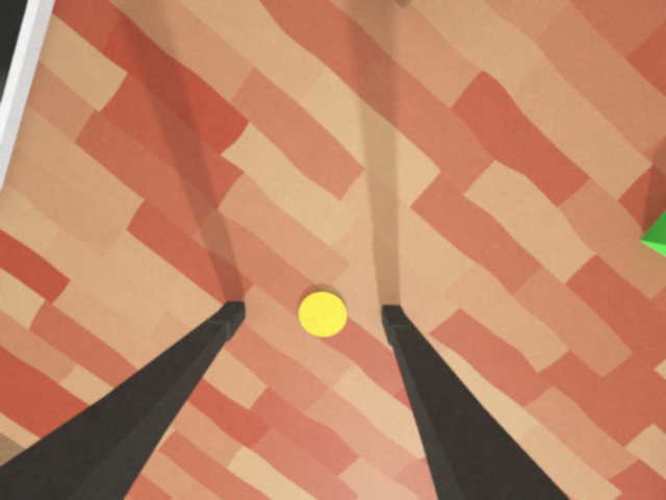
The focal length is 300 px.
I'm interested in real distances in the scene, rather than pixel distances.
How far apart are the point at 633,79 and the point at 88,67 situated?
20.6 cm

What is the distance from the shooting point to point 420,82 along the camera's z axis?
11.5 cm

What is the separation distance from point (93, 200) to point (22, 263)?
4.8 centimetres

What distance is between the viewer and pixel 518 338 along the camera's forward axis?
135 millimetres

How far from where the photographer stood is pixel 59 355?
149 mm

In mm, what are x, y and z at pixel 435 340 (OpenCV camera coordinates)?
(46, 41, 138)

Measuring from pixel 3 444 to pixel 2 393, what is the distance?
133.2cm

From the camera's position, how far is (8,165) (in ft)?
0.426

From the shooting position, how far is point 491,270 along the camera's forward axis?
5.10 inches

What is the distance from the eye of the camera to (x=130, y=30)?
116mm

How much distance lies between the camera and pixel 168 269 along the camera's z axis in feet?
0.448

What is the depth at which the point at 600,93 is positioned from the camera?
0.372 feet

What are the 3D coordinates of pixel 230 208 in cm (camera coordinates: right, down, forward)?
(-4.3, -1.7, 12.9)

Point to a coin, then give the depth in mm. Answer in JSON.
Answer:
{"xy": [323, 313], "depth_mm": 135}

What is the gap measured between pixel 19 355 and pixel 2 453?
4.534 ft
